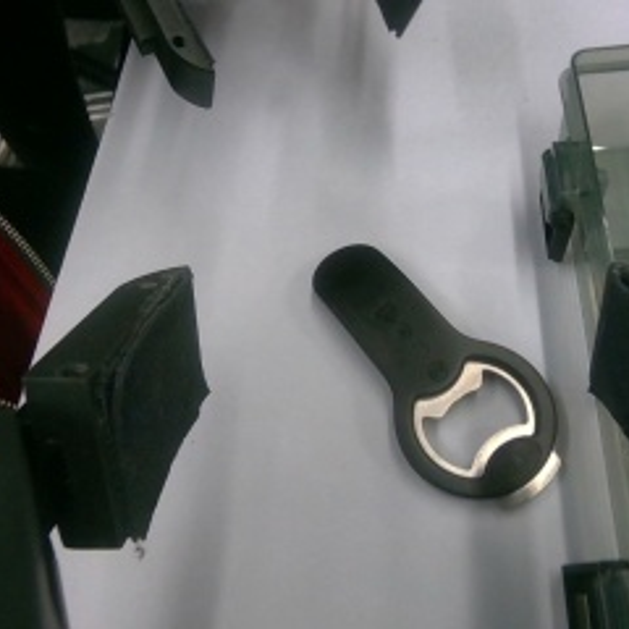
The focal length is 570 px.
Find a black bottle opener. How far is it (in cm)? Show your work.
Position in the image: (436, 362)
Edge pixels: (336, 316), (551, 476)
Span in the image = √((551 - 336)² + (476 - 316)²) = 268 px
Physical span ≈ 7.9 cm
Distance = focal length × physical span / span in the image = 570 × 7.9 / 268 = 16.8 cm
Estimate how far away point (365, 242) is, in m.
0.206
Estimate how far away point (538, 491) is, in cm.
15.8
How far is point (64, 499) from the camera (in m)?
0.071
